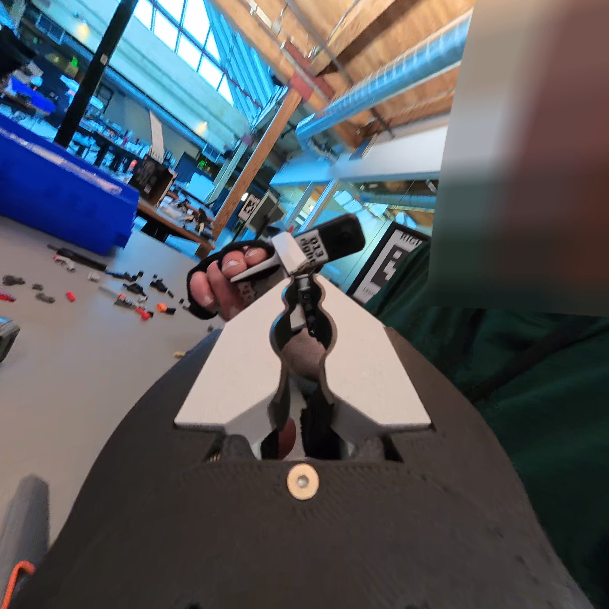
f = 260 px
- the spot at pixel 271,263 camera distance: 187 mm
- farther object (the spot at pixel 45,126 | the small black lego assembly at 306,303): The spot at pixel 45,126
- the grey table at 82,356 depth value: 230 mm
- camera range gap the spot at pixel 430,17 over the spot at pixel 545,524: 2188 mm
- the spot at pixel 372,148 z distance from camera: 3877 mm
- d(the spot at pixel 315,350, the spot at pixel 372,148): 4356 mm
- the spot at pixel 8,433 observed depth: 152 mm
